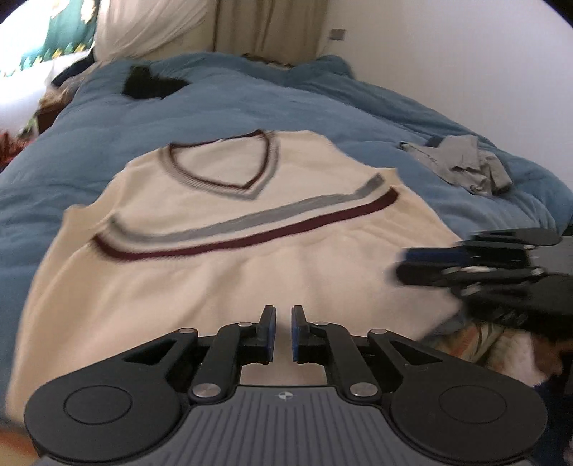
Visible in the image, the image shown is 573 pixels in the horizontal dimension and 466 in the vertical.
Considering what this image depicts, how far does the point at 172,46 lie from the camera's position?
1225mm

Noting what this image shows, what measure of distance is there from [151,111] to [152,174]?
403 mm

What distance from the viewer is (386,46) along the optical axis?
3.518 feet

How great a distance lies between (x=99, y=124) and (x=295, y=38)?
1.65 meters

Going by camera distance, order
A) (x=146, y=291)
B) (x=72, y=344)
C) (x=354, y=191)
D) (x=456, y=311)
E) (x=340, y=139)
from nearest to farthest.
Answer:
(x=72, y=344), (x=146, y=291), (x=456, y=311), (x=354, y=191), (x=340, y=139)

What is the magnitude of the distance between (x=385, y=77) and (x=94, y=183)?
147.2cm

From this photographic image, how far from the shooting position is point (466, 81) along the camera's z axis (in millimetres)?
782

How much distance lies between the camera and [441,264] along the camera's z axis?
0.554 ft

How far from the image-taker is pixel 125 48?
107.3 centimetres

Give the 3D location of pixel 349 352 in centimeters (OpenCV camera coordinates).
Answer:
(1.9, 3.2, 7.8)

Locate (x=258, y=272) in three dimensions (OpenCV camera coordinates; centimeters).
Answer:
(-2.2, 1.7, 20.5)

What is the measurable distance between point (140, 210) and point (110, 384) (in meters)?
0.25

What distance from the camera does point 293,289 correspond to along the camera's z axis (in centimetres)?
19.8

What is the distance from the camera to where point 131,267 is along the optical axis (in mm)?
183

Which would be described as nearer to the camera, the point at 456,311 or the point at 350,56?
the point at 456,311

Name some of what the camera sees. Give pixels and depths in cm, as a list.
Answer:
- blue bed [107, 118]: 51.2 cm

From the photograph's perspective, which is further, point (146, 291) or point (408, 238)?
point (408, 238)

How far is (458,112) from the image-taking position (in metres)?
0.88
